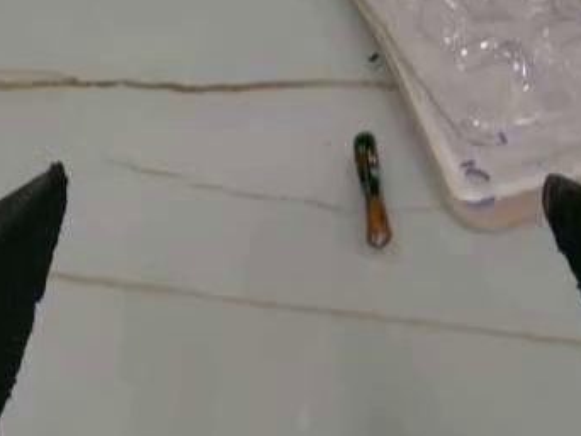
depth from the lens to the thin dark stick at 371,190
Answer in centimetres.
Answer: About 24 centimeters.
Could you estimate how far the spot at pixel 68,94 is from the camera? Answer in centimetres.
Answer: About 29 centimeters.
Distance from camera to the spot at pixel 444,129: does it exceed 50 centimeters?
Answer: No.
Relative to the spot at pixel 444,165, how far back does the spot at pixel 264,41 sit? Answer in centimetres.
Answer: About 6 centimeters.
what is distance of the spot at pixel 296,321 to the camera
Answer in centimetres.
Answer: About 21 centimeters.
